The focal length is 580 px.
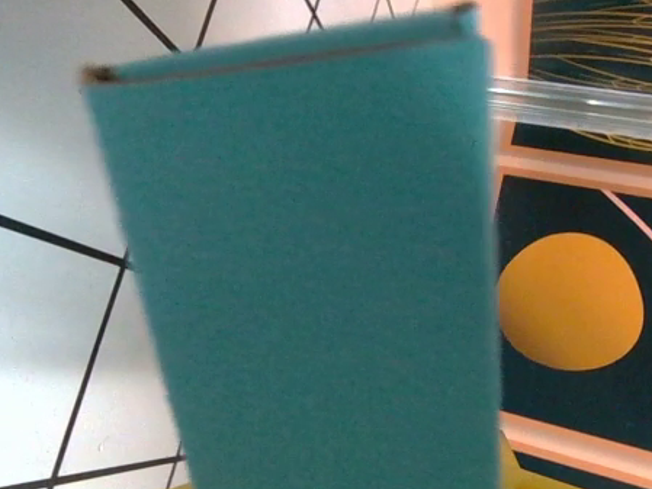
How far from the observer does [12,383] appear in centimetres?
22.3

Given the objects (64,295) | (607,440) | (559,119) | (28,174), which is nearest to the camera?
(28,174)

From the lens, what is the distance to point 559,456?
674 mm

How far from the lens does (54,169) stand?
0.222 m

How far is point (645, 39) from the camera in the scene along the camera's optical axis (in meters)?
0.614

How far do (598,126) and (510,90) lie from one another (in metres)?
0.126

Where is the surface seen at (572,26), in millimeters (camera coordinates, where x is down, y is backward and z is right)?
(-242, -632, 275)

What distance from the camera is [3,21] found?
0.193 meters

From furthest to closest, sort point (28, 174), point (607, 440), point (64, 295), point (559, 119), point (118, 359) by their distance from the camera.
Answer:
point (559, 119) → point (607, 440) → point (118, 359) → point (64, 295) → point (28, 174)

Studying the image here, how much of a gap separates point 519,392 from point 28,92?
0.652 metres

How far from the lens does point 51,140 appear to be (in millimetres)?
218

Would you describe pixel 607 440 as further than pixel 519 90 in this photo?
No

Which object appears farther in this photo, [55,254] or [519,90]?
[519,90]

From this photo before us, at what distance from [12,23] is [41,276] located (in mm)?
90

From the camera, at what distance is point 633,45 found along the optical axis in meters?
0.630

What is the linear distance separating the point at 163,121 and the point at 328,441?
0.032 meters

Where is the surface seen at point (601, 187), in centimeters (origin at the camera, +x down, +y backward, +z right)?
(-7.5, -73.7, 36.3)

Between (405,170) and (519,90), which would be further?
(519,90)

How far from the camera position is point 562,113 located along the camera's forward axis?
29.78 inches

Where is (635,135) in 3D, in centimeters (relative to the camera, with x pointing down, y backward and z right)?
(-14.3, -73.5, 40.6)

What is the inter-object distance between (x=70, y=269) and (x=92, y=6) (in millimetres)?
102

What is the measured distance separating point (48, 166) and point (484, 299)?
0.209 m

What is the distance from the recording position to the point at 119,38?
0.239m
